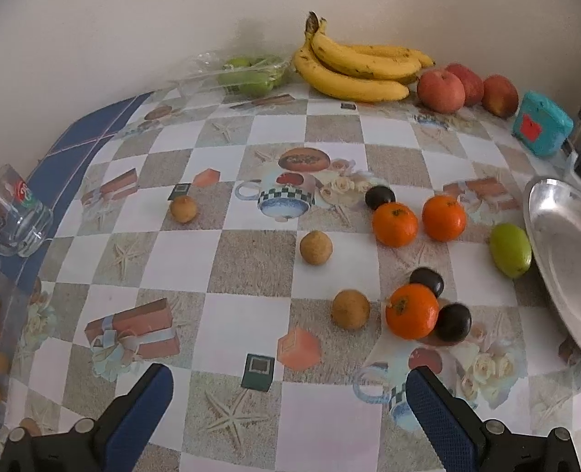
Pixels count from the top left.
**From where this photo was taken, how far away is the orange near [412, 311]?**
approx. 159 millimetres

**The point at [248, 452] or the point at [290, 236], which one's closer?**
the point at [248, 452]

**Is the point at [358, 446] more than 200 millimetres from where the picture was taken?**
nope

